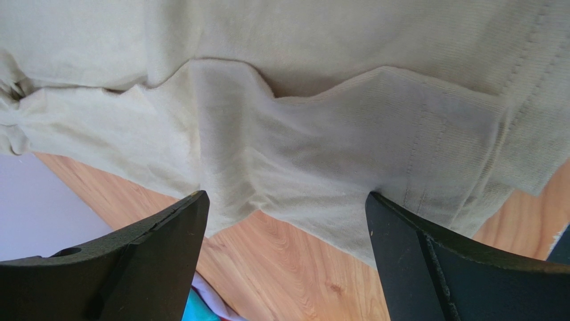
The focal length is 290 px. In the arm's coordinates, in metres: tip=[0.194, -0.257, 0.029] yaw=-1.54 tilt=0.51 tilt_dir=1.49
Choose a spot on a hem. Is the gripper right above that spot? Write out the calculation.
Hem: pixel (460, 140)
Spot straight below the gripper: (303, 177)
Error right in the picture ≈ 0.060 m
Error up in the picture ≈ 0.052 m
Picture right, in the arm's axes = (cos(yaw), sin(yaw)) = (cos(-1.54), sin(-1.54)) = (0.031, -1.000)
Picture up, in the arm's axes = (-sin(yaw), cos(yaw)) = (1.000, 0.031)
Move = error right × picture right + error up × picture up = 0.060 × (0.031, -1.000) + 0.052 × (1.000, 0.031) = (0.054, -0.058) m
Target = tip + move = (0.194, -0.257) + (0.054, -0.058) = (0.248, -0.315) m
Length of the move = √(0.054² + (-0.058)²) = 0.079 m
Lined up (within 0.02 m)? 0.079 ≥ 0.02, so no
